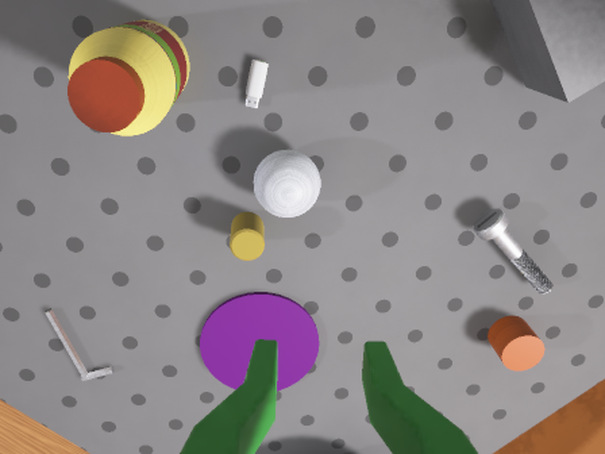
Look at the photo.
Determine whether the gripper is lined up with the ball to a tolerance of 0.01 m. Yes or no?
no

For alignment with the coaster near (x=251, y=323), is a rightward move of the end effector required? Yes or no?
no

Could you tell me the side and height adjustment to line the gripper up with the block, in m?
right: 0.134 m; up: 0.105 m

What is the full left/right, up/down, forward/back move of the jaws toward the plug, in m?
left: 0.033 m; up: 0.070 m; forward: 0.197 m

Where do I need to move, side to side and up and down, to be pointing at the bottle, in m?
left: 0.079 m; up: 0.083 m

From the wrist camera, does the cylinder near (x=247, y=237) show up left or right of the gripper?
left

Relative to the gripper, is the bolt on the left? Yes or no?
no

What forward advance puts the fingertips level with the coaster near (x=251, y=323), in m?
0.209 m

